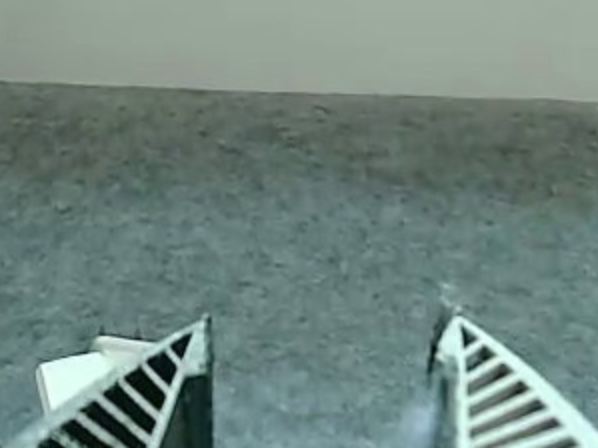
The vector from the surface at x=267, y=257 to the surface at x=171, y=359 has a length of 22 centimeters.
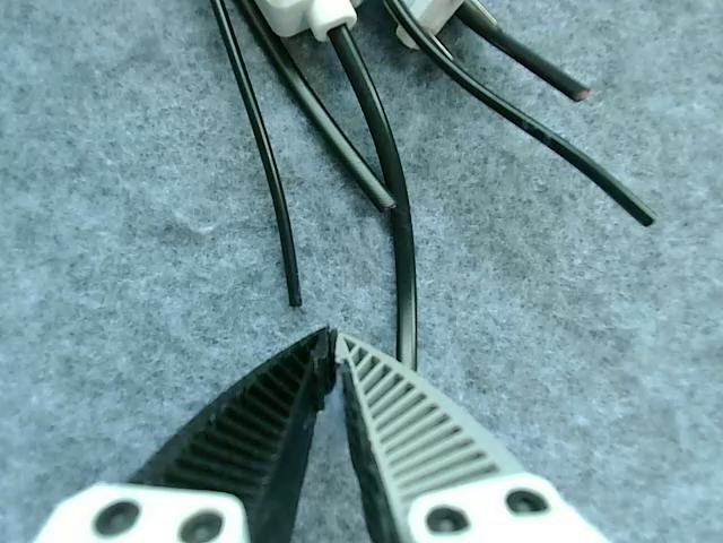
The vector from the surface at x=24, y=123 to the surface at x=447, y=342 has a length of 12 centimeters.
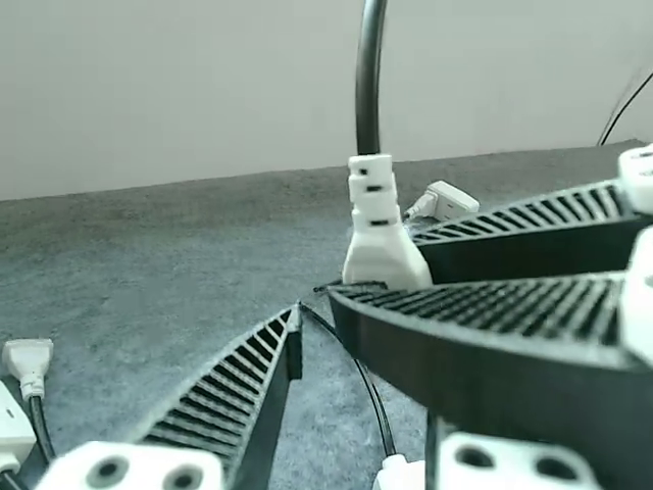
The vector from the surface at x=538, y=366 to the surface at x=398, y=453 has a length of 17 centimeters.
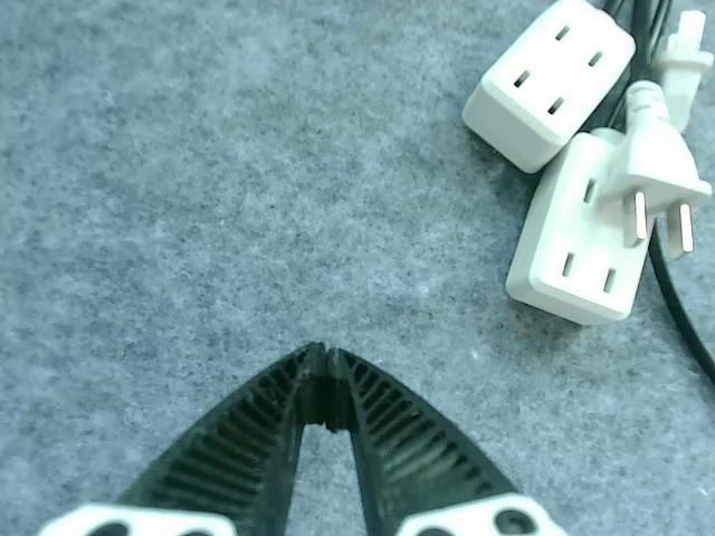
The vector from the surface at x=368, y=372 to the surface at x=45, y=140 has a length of 11 centimeters.
